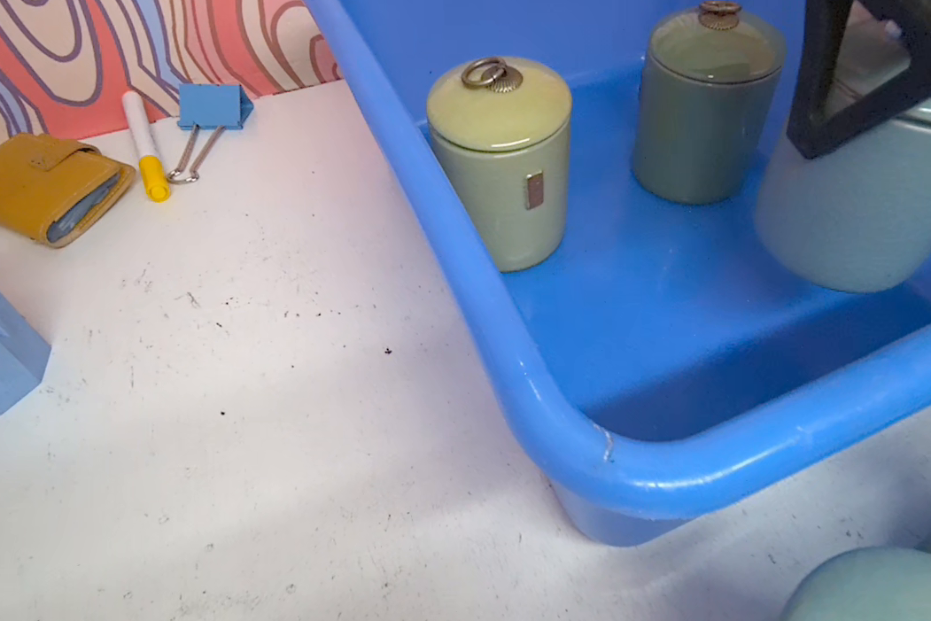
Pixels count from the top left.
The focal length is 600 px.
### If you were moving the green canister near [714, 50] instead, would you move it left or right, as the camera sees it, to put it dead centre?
Left

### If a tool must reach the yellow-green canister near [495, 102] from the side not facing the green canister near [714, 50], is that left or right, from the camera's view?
Left

